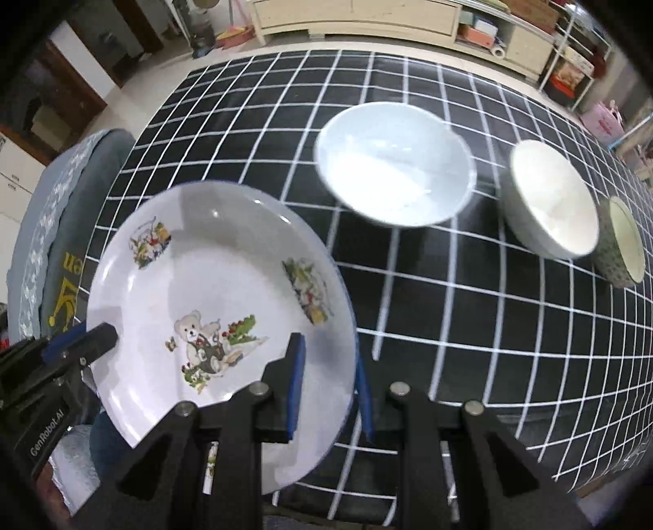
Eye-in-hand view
Which one is farther, camera-wise: the spot at (319, 252) or the spot at (519, 421)?
the spot at (519, 421)
The spot at (519, 421) is how far from the spot at (277, 152)?
354 millimetres
So how far away from us is the spot at (277, 152) in this picture?
231 millimetres
Let me know the depth of the spot at (374, 252).
196 millimetres
Depth reading at the spot at (356, 179)?
191 millimetres
What is the distance between the camera and the spot at (370, 116)?
172 millimetres
